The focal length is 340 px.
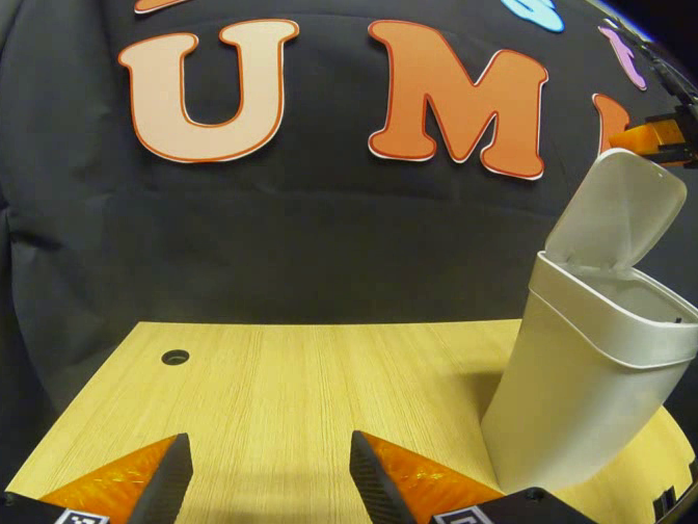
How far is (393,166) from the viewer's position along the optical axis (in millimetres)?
537

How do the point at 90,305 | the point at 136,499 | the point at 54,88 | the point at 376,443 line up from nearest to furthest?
the point at 136,499 → the point at 376,443 → the point at 54,88 → the point at 90,305

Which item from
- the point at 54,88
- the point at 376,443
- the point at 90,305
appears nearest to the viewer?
the point at 376,443

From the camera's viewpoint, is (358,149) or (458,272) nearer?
(358,149)

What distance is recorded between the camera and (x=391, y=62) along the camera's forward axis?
1.502 ft

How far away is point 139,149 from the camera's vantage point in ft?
1.448

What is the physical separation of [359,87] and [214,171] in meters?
0.282

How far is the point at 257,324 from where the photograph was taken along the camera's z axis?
62.5 cm

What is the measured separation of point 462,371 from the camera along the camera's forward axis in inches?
22.57

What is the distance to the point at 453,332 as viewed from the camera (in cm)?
70.3

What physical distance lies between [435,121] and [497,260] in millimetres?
328

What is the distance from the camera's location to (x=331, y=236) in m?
0.571

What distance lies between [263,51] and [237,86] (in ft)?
0.267

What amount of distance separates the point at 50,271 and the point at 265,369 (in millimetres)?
444

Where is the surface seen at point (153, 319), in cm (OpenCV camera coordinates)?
(-39.3, 12.8, 57.8)

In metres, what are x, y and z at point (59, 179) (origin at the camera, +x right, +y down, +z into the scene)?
(-0.461, -0.181, 0.384)

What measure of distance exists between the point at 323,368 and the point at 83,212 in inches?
20.88

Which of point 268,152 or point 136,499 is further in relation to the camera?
point 268,152

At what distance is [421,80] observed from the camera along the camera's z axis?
1.570 feet

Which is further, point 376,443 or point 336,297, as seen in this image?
point 336,297

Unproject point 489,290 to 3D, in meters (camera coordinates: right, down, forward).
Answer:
(0.308, 0.060, 0.676)

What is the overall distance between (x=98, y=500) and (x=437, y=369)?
591 mm

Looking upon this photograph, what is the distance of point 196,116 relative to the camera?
1.435 feet
